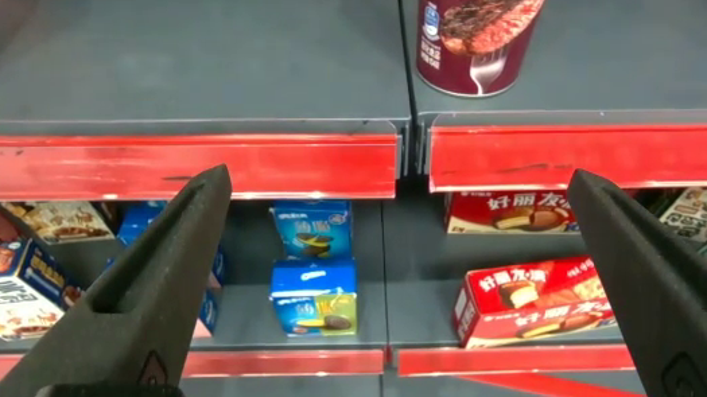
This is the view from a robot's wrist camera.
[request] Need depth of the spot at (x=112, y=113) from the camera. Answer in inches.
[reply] 10.4 inches
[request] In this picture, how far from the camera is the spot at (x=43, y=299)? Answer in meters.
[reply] 0.514 meters
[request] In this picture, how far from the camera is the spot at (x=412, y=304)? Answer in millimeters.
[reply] 596 millimeters
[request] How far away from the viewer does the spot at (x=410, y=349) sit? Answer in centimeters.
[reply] 56.8 centimeters
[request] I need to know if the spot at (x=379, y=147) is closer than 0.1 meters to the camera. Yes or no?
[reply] no
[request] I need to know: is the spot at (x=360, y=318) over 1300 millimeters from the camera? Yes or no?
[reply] no
